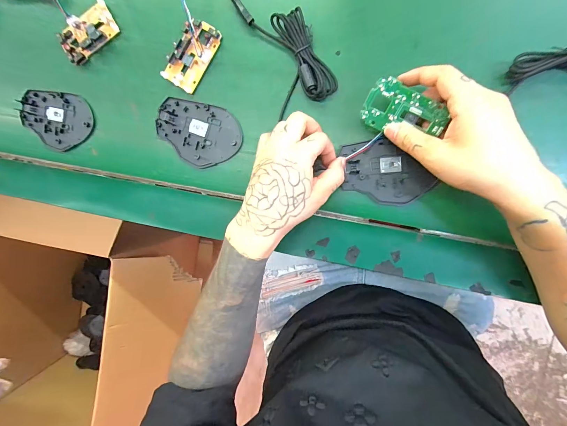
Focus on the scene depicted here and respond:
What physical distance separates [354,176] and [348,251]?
8.4 centimetres

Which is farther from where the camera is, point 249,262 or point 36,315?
point 36,315

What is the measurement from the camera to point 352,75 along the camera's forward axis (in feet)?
1.005

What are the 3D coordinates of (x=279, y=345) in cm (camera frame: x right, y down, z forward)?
(-0.6, 21.5, 45.1)

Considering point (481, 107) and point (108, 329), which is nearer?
point (481, 107)

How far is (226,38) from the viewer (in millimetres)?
329

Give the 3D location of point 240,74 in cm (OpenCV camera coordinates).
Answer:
(-5.1, -16.5, 33.0)

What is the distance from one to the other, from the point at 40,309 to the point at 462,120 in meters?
1.087

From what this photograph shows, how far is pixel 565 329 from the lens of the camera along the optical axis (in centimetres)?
24.6

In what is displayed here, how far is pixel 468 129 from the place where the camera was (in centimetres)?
22.0

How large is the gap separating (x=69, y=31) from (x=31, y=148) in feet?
0.546

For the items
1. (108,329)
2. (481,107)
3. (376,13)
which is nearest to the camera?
(481,107)

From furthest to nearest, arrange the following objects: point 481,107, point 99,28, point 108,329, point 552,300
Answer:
1. point 108,329
2. point 99,28
3. point 552,300
4. point 481,107

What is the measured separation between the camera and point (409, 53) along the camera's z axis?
0.297 meters

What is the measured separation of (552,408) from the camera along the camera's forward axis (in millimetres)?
948

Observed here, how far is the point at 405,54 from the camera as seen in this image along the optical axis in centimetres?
29.8

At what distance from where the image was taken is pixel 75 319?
912 millimetres

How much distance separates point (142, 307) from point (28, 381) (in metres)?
0.613

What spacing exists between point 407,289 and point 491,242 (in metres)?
0.180

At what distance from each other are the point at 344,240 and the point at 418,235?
3.08 inches

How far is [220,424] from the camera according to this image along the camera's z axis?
26.5 centimetres

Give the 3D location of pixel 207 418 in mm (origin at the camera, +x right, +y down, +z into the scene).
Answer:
(-71, 191, 258)

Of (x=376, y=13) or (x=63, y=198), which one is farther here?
(x=63, y=198)
